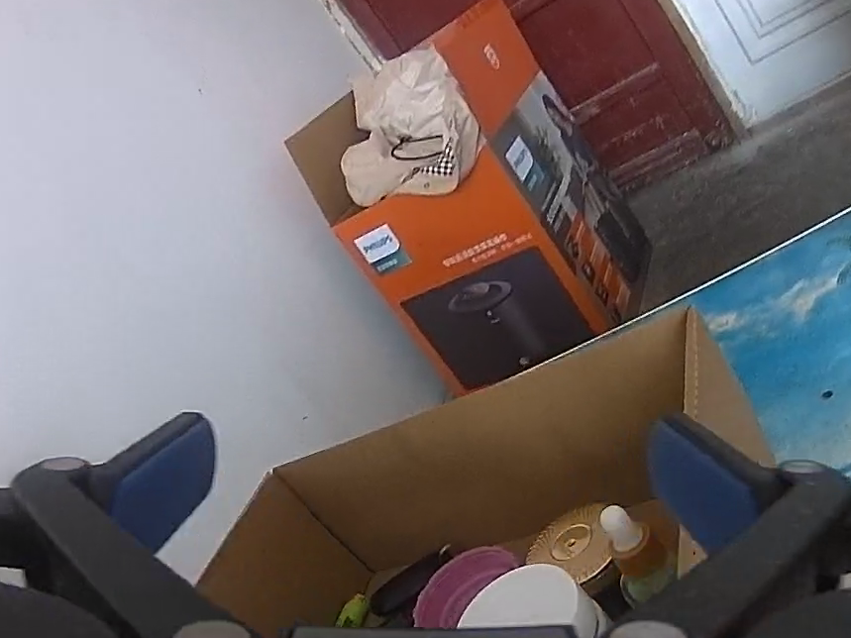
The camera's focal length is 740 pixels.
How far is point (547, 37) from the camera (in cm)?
201.0
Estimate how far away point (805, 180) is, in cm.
155.4
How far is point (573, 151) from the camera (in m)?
1.632
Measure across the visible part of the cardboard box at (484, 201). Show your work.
Real size ~ 57.5 cm
Endpoints: (365, 274), (584, 141)
Apparent size = sqrt((584 - 365)**2 + (274 - 141)**2) = 256 px
